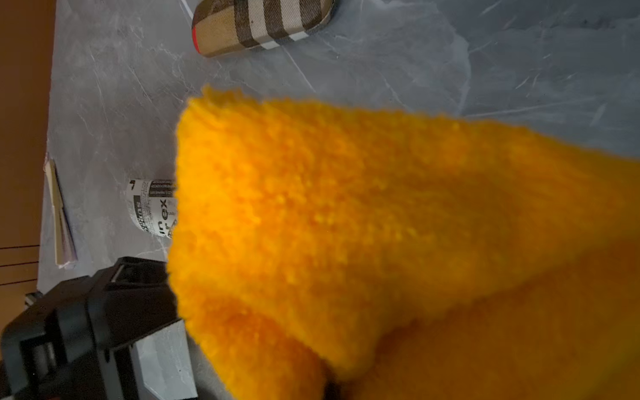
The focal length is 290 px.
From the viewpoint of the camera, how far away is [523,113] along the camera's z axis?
185 millimetres

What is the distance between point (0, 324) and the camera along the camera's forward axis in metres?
0.56

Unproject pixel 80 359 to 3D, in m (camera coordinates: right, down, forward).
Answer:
(-0.098, 0.061, 0.109)

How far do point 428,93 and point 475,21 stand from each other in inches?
1.88

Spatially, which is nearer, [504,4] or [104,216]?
[504,4]

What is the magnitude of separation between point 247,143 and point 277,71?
246 mm

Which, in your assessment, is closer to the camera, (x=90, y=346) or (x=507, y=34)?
(x=90, y=346)

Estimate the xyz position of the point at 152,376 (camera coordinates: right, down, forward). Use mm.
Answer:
(-221, 216, 355)

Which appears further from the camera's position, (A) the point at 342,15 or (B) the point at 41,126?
(B) the point at 41,126

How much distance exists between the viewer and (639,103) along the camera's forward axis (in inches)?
6.43

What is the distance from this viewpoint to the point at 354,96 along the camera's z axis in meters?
0.24

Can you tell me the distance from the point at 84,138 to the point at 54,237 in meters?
0.21

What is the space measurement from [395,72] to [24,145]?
0.73 metres

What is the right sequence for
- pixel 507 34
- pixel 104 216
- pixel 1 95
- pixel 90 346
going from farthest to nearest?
pixel 1 95 → pixel 104 216 → pixel 507 34 → pixel 90 346

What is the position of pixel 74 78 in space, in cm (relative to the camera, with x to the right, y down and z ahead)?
(-45.0, -20.8, 49.5)

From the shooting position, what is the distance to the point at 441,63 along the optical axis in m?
0.21

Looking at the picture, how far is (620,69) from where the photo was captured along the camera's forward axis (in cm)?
16.7

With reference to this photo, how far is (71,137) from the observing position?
0.49 m

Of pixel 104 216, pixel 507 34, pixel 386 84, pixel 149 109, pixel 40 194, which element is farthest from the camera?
pixel 40 194

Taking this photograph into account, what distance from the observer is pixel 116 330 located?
0.380 feet

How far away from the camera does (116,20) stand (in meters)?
0.43

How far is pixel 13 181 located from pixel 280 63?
2.122 feet

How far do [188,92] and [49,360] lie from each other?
11.72 inches
